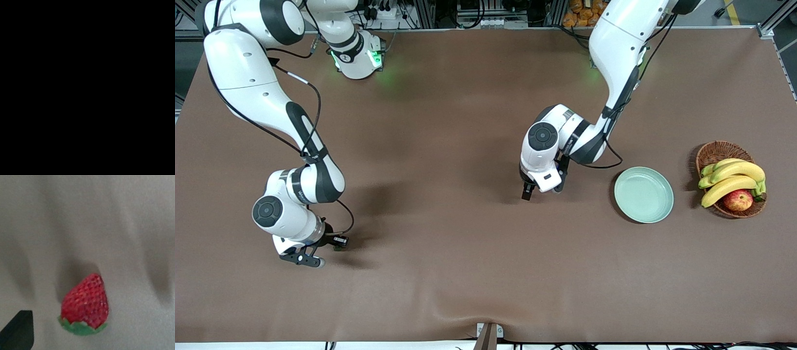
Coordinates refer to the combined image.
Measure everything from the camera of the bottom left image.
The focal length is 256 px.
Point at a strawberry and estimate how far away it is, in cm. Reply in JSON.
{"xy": [85, 304], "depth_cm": 15.0}
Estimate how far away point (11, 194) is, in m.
0.162
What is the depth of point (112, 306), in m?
0.171
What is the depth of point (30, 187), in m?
0.162
